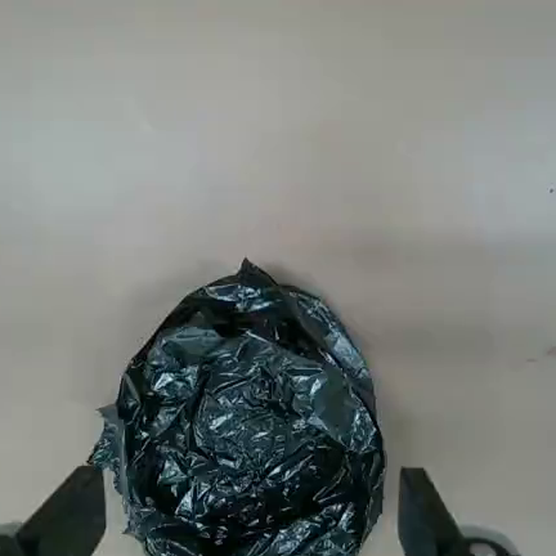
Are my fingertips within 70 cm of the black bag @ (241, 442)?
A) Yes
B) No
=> A) Yes
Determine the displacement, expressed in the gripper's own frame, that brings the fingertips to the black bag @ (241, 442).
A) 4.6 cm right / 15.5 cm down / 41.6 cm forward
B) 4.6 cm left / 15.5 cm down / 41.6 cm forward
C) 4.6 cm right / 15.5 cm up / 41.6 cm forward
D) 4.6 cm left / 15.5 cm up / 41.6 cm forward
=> B) 4.6 cm left / 15.5 cm down / 41.6 cm forward
